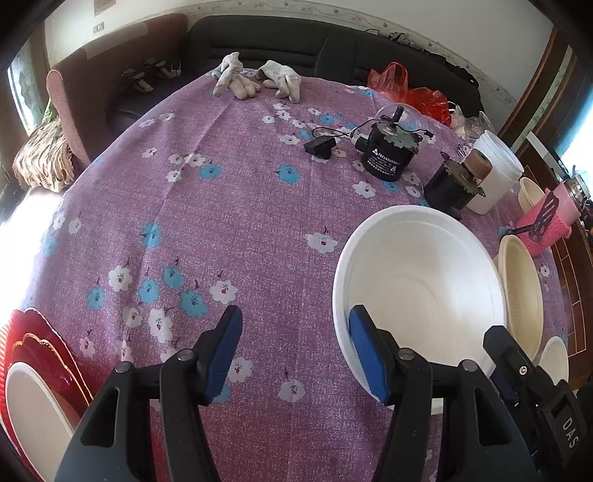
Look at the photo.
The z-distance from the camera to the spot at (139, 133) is 23.3 cm.
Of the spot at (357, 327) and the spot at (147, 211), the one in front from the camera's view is the spot at (357, 327).
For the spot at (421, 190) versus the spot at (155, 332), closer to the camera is the spot at (155, 332).
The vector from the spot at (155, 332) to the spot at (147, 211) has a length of 11.3 cm.
